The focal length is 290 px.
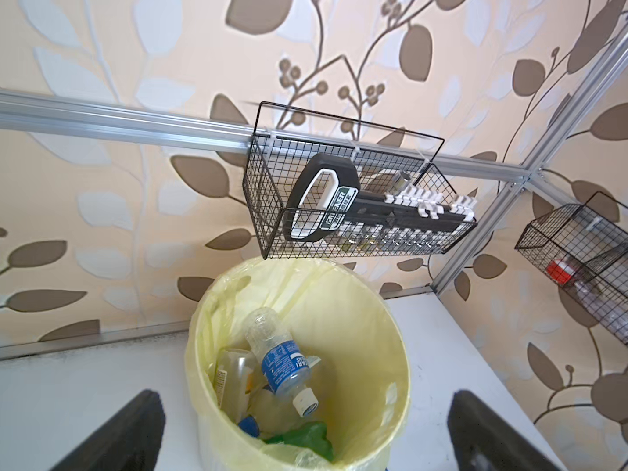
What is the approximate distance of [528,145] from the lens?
0.71 meters

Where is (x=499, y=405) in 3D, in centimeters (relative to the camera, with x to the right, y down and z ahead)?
(44.4, 38.2, 71.0)

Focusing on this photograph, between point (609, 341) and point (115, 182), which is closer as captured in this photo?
point (115, 182)

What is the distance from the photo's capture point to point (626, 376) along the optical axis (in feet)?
2.02

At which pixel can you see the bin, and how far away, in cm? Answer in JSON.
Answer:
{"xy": [389, 341], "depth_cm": 40.4}

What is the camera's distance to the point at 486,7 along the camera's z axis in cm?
45.7

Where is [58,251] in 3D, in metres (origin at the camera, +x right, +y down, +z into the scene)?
(-0.390, 0.023, 0.439)

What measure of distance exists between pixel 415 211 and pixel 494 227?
1.749 feet

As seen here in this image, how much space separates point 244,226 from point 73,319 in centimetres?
35.1

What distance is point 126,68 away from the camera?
34.5 centimetres

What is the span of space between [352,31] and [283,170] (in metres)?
0.20

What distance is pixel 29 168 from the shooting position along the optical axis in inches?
14.34

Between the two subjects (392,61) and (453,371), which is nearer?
(392,61)

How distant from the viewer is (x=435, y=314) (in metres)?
0.87

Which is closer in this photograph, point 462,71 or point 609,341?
point 462,71

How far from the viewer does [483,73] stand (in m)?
0.53

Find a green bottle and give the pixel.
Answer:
(303, 437)

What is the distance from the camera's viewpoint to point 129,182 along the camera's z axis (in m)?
0.42

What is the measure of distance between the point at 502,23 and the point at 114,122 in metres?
0.59
